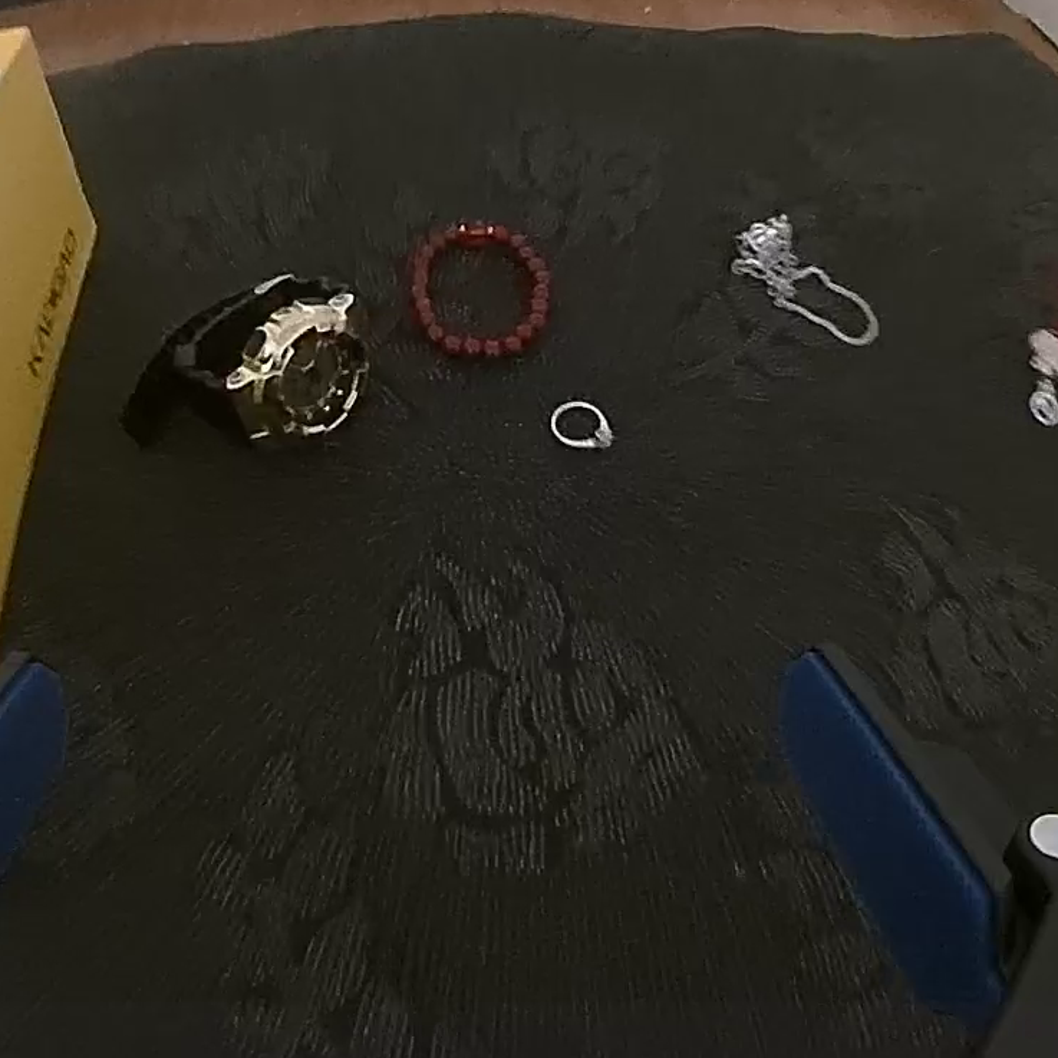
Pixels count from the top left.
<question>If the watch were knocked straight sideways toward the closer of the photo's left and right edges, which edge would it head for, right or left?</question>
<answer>left</answer>
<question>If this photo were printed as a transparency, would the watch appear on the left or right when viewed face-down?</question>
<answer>right</answer>
